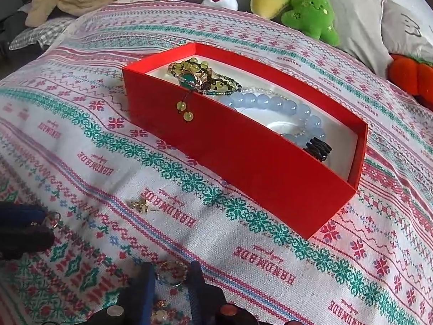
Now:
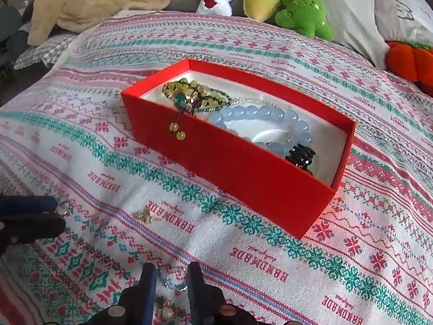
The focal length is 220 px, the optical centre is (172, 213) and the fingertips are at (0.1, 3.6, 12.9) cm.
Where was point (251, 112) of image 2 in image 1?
[262, 101]
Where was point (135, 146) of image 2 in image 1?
[131, 128]
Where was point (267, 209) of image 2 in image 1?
[276, 205]
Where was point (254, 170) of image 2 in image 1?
[268, 161]
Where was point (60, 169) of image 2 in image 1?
[47, 147]
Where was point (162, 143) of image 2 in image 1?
[162, 125]
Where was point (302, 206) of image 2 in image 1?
[316, 203]
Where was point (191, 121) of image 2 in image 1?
[201, 101]
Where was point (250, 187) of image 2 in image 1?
[259, 179]
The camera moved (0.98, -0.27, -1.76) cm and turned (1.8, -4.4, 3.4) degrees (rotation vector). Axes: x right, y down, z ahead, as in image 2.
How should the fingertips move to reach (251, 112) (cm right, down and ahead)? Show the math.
In image 1: (262, 101)
Lens distortion: too large to triangulate
Estimated depth ≈ 15.2 cm
Right of the camera ≈ 6.2 cm
Down from the camera ≈ -7.9 cm
Offset = (right, down, depth) - fingertips = (6.2, -7.9, 15.2) - (0.1, 3.6, 12.9) = (6.1, -11.5, 2.3) cm
Between the fingers? no
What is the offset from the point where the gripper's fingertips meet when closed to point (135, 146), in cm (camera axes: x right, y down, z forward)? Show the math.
In image 1: (131, 128)
Lens distortion: small
Corrected for the turn = (131, 128) rotated by (-1.8, 4.4, -3.4) degrees = (144, 139)
Parallax in x = 144 - 135 = 9 px, too small to triangulate
Estimated depth ≈ 20.8 cm
Right of the camera ≈ -3.6 cm
Down from the camera ≈ -6.5 cm
Offset = (right, down, depth) - fingertips = (-3.6, -6.5, 20.8) - (0.1, 3.6, 12.9) = (-3.7, -10.1, 7.9) cm
Between the fingers? no
